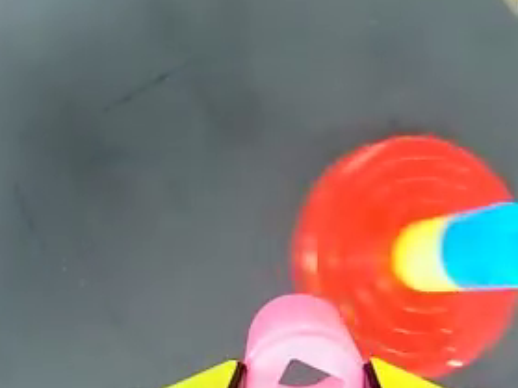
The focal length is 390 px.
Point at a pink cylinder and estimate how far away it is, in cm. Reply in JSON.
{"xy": [296, 327], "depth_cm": 11.0}
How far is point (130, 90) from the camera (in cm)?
24.9
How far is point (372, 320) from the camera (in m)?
0.24
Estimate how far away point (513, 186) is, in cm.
30.0
